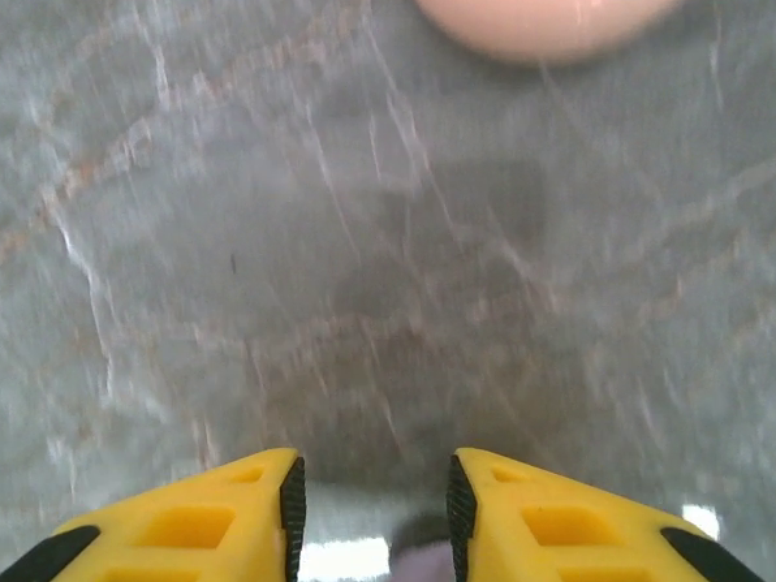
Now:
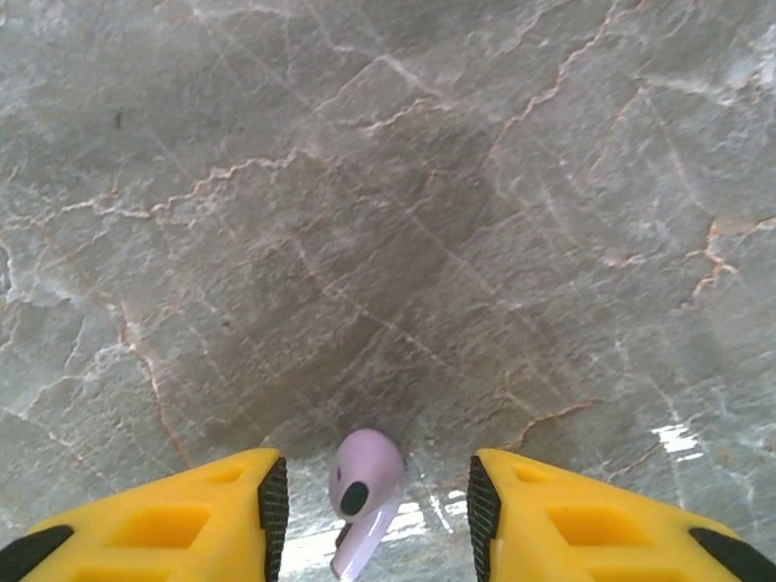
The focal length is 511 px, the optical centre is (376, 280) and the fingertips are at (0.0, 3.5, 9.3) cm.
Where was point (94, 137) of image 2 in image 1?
[209, 270]
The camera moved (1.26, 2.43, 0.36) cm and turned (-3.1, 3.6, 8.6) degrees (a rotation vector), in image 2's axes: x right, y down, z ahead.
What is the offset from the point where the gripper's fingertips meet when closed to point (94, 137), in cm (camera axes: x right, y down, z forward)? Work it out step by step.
In image 1: (209, 270)
Lens distortion: small
With the camera's turn undone = (209, 270) rotated by (3.1, -3.6, -8.6) degrees = (171, 270)
Parallax in y = 270 - 137 = 133 px
Pixels from centre = 270 - 280 = -10 px
Depth = (focal length * move down - pixels from centre * move ahead) / parallax = (511 * 2.43 - (-10) * 0.36) / 133 = (1241.73 - (-3.6)) / 133 = 1245.33 / 133 = 9.4 cm
Right of the camera = (x - centre x) * depth / focal length = (94 - 376) * 9.4 / 511 = -5.2 cm
Down from the camera = (y - centre y) * depth / focal length = (137 - 280) * 9.4 / 511 = -2.6 cm
Offset = (right, down, depth) - fingertips = (-5.2, -2.6, 9.4) - (0.0, 3.5, 9.3) = (-5.2, -6.1, 0.1) cm
Would the fingertips close on that exact spot? no
